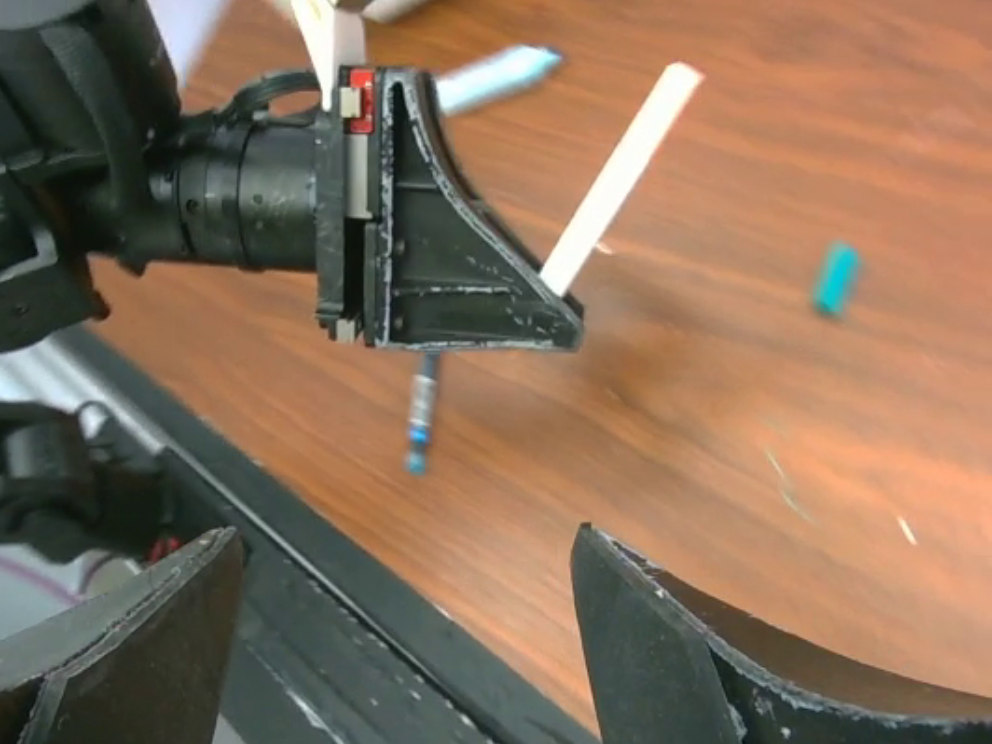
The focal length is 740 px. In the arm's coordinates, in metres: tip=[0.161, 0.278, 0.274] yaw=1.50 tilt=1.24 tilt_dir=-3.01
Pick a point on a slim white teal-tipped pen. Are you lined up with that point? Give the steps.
Slim white teal-tipped pen: at (489, 81)
Where the gripper would land if it went straight down: (669, 630)
Error right in the picture: about -0.070 m
Error up in the picture: about 0.345 m
Picture right, in the arm's axes = (cos(yaw), sin(yaw)) = (cos(1.50), sin(1.50)) = (0.071, 0.997)
Picture up, in the arm's axes = (-sin(yaw), cos(yaw)) = (-0.997, 0.071)
Move = error right * picture right + error up * picture up = -0.070 * (0.071, 0.997) + 0.345 * (-0.997, 0.071) = (-0.349, -0.045) m
Target = tip + move = (0.161, 0.278) + (-0.349, -0.045) = (-0.188, 0.233) m
Length of the move = sqrt((-0.349)^2 + (-0.045)^2) = 0.352 m
Lined up (within 0.02 m)? 0.352 >= 0.02, so no
